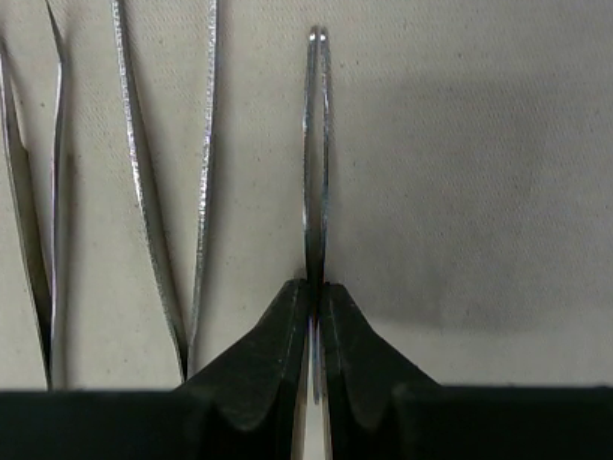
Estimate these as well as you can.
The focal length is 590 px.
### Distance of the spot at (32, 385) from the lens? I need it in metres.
It's 0.172 metres away.

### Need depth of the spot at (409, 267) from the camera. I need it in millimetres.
About 145 millimetres.

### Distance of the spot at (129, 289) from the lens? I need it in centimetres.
Its depth is about 15.2 centimetres.

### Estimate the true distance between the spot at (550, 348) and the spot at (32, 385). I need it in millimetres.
It comes to 146 millimetres.

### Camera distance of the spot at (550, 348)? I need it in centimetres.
Looks like 15.6 centimetres.

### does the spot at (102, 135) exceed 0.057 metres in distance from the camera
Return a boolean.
True

